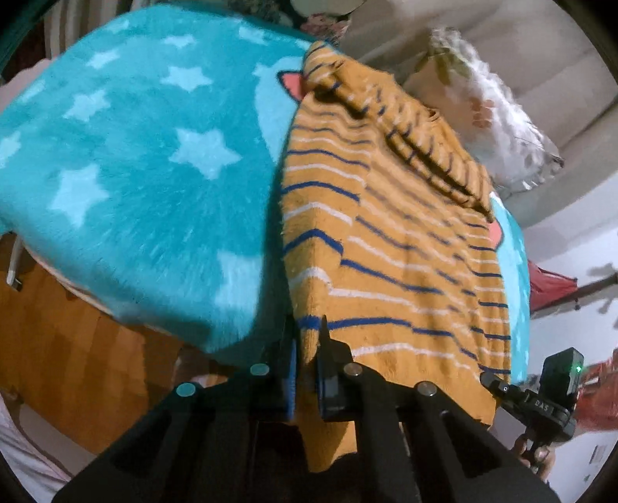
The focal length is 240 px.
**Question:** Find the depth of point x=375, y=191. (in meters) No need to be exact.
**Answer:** Estimated at 0.22 m.

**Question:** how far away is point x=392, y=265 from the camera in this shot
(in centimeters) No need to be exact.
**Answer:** 19 cm or so.

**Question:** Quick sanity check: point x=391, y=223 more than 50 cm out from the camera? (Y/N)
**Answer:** N.

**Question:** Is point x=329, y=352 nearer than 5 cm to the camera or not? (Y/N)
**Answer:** N.

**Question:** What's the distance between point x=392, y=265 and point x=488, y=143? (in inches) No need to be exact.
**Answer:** Estimated: 19 in.

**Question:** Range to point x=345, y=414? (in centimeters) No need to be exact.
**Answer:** 6 cm or so.

